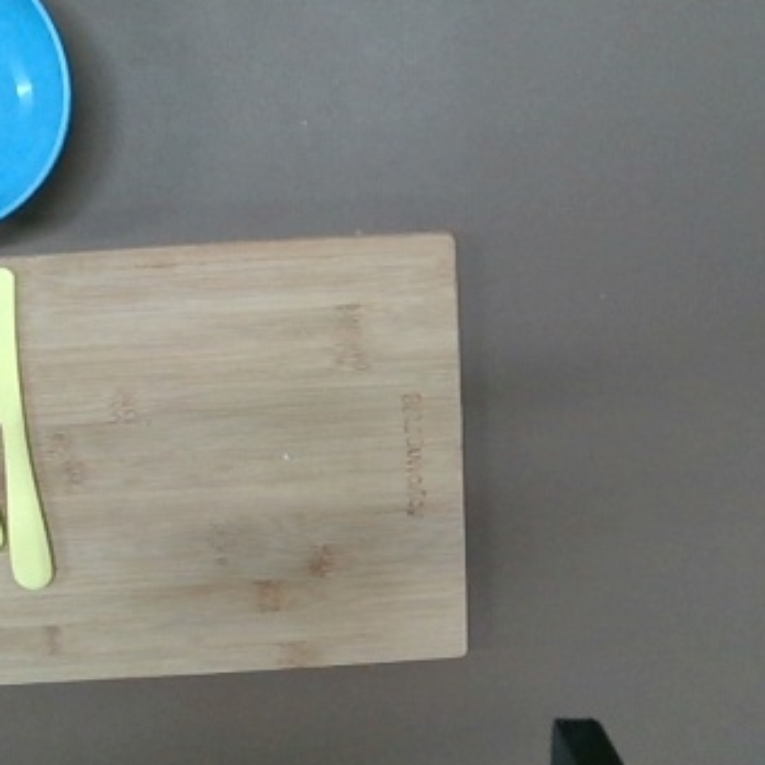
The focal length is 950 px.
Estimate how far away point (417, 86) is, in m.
0.486
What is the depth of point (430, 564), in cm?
52.5
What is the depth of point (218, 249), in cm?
48.8
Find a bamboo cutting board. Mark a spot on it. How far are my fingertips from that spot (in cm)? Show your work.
Where the fingertips would meet: pixel (274, 740), depth ~ 16.4 cm
Bamboo cutting board: pixel (159, 459), depth ~ 50.8 cm
Forward = object depth - fingertip depth = 50.8 - 16.4 = 34.4 cm
Right of the fingertips ~ -8.3 cm
Down from the fingertips ~ -2.1 cm
Straight-line distance = sqrt(forward**2 + right**2 + down**2) = sqrt(34.4**2 + (-8.3)**2 + (-2.1)**2) = 35.4 cm
